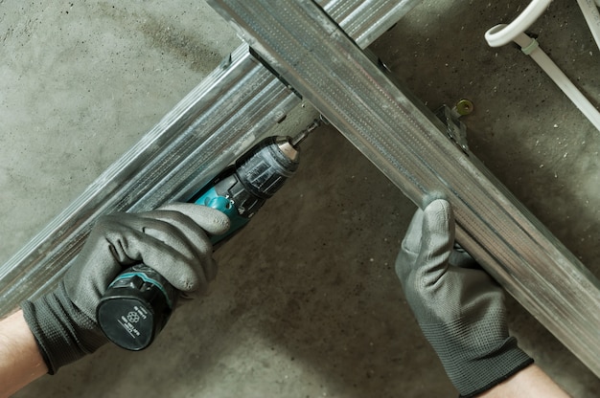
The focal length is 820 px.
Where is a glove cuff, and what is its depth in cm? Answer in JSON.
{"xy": [61, 329], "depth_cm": 74.7}
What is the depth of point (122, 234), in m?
0.74
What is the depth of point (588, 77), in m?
0.82
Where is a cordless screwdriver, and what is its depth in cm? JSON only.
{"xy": [222, 193], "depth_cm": 77.5}
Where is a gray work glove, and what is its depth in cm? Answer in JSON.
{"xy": [111, 256], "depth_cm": 73.5}
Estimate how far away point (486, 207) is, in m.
0.76
